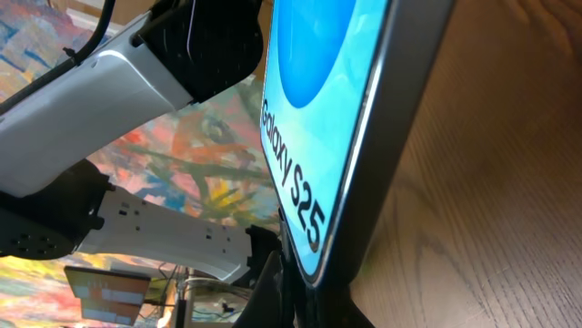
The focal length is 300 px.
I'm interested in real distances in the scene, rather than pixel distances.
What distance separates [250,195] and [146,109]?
1.163m

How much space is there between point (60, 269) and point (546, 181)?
7.848ft

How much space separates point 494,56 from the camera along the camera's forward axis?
12.60 inches

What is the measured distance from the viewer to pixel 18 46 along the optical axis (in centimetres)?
74.9

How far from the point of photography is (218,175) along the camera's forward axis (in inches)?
48.03

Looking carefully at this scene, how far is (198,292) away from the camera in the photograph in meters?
1.475

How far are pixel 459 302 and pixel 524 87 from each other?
22.3 cm

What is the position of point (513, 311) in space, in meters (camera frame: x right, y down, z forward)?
(0.195, 0.129, 0.254)

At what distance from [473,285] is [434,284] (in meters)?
0.044

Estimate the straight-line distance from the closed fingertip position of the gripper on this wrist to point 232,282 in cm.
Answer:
34.1

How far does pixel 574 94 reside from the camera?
0.250m

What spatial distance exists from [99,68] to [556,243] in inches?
14.28

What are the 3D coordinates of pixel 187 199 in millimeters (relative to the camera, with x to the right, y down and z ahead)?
(-451, 163, 1324)

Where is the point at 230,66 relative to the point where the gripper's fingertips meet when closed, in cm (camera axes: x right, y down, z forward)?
(-3.7, -9.6, 9.4)

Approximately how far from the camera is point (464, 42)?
1.178ft

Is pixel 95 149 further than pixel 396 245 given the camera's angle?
No

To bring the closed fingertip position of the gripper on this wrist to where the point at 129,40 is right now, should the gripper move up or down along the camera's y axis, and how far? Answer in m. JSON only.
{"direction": "up", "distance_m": 0.108}

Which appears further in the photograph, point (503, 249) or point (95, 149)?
point (503, 249)

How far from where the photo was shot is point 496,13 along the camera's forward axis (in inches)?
12.96

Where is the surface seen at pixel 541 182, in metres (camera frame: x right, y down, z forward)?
(0.222, 0.018, 0.256)

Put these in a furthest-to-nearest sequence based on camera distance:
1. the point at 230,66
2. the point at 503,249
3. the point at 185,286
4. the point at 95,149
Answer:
the point at 185,286
the point at 503,249
the point at 95,149
the point at 230,66

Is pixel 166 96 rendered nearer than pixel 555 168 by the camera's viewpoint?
Yes

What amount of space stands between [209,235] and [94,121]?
0.214 m

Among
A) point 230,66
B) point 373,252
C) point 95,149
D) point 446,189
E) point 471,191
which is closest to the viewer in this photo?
point 230,66

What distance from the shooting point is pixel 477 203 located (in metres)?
0.302

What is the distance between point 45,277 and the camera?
6.256ft

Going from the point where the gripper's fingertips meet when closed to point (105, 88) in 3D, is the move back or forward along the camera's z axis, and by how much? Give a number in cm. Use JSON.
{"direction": "forward", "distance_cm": 9.5}
